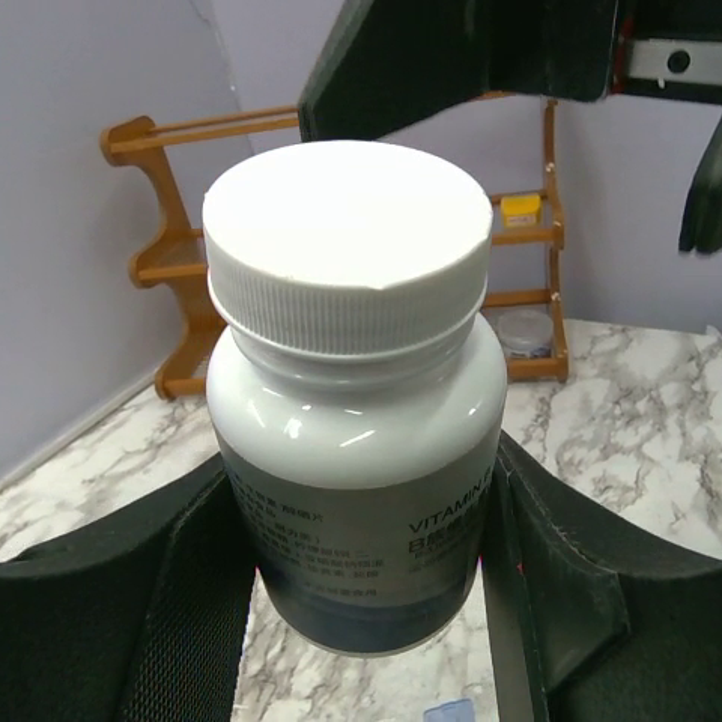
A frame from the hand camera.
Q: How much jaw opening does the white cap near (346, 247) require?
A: roughly 1.4 inches
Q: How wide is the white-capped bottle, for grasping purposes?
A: roughly 1.8 inches
